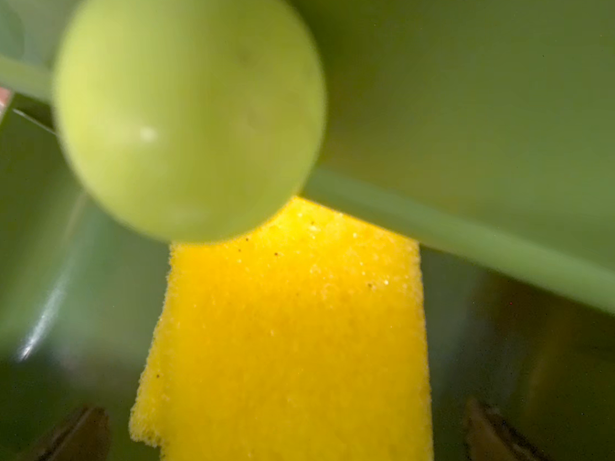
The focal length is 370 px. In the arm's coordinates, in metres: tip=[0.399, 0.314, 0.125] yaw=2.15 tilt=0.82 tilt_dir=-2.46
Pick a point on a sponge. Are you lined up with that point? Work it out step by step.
Sponge: pixel (284, 375)
Spot straight below the gripper: (277, 423)
Gap right in the picture ≈ 0.002 m
Gap up in the picture ≈ 0.011 m
Picture right, in the arm's axes = (cos(yaw), sin(yaw)) = (cos(2.15), sin(2.15)) = (-0.547, 0.837)
Picture up, in the arm's axes = (-sin(yaw), cos(yaw)) = (-0.837, -0.547)
Move = gap right * picture right + gap up * picture up = 0.002 * (-0.547, 0.837) + 0.011 * (-0.837, -0.547) = (-0.010, -0.004) m
Goal = tip + move = (0.399, 0.314) + (-0.010, -0.004) = (0.389, 0.310) m
Length of the move = sqrt((-0.010)^2 + (-0.004)^2) = 0.011 m
Lined up (within 0.02 m)? 0.011 < 0.02, so yes
